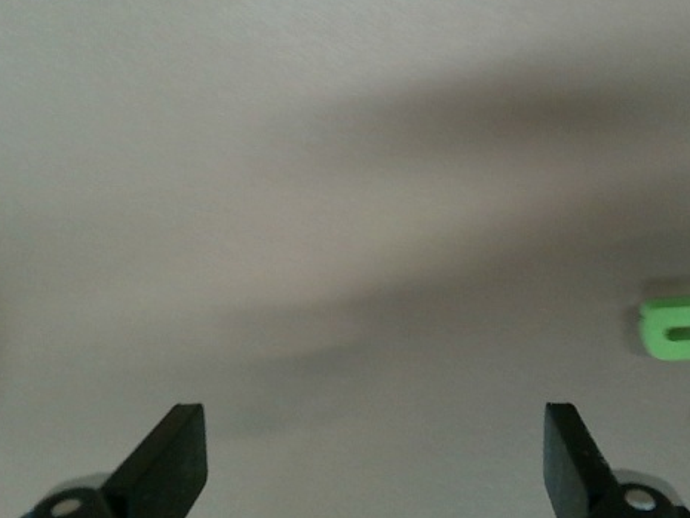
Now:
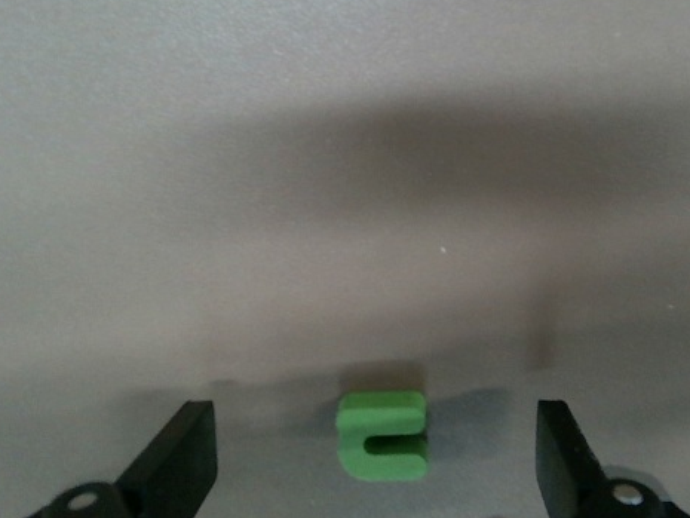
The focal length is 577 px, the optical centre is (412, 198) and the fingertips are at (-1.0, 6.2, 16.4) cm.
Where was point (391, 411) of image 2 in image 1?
[687, 308]
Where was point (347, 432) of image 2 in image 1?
[653, 325]
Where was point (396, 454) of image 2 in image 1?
[688, 340]
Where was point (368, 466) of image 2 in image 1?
[669, 349]
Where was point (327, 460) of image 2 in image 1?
[629, 349]
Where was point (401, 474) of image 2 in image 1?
out of view
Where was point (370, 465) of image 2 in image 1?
[670, 348]
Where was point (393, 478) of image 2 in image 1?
[687, 357]
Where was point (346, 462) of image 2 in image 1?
[652, 347]
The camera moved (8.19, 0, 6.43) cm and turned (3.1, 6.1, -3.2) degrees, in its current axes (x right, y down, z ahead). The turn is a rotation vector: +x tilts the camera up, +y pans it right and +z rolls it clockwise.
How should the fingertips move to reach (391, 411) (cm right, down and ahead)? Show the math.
In image 1: (687, 308)
Lens distortion: small
Corrected for the turn = (687, 308) rotated by (-3.1, -6.1, 3.2) degrees = (611, 348)
Parallax in x = 611 - 391 = 220 px
Pixels from centre = 611 - 412 = 199 px
Depth = (focal length * move right - pixels from centre * move ahead) / parallax = (577 * 8.19 - 199 * 6.43) / 220 = (4725.63 - 1279.57) / 220 = 3446.06 / 220 = 15.7 cm
Right of the camera = (x - centre x) * depth / focal length = (391 - 412) * 15.7 / 577 = -0.6 cm
Down from the camera = (y - centre y) * depth / focal length = (411 - 198) * 15.7 / 577 = 5.8 cm
From the fingertips = (right, down, depth) - fingertips = (-0.6, 5.8, 15.7) - (-1.0, 6.2, 16.4) = (0.4, -0.4, -0.7) cm
Between the fingers? yes
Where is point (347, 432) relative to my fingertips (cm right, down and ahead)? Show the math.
In image 1: (653, 325)
Lens distortion: small
Corrected for the turn = (653, 325) rotated by (-3.1, -6.1, 3.2) degrees = (578, 364)
Parallax in x = 578 - 347 = 231 px
Pixels from centre = 578 - 412 = 166 px
Depth = (focal length * move right - pixels from centre * move ahead) / parallax = (577 * 8.19 - 166 * 6.43) / 231 = (4725.63 - 1067.38) / 231 = 3658.25 / 231 = 15.8 cm
Right of the camera = (x - centre x) * depth / focal length = (347 - 412) * 15.8 / 577 = -1.8 cm
Down from the camera = (y - centre y) * depth / focal length = (432 - 198) * 15.8 / 577 = 6.4 cm
From the fingertips = (right, down, depth) - fingertips = (-1.8, 6.4, 15.8) - (-1.0, 6.2, 16.4) = (-0.8, 0.2, -0.6) cm
Between the fingers? yes
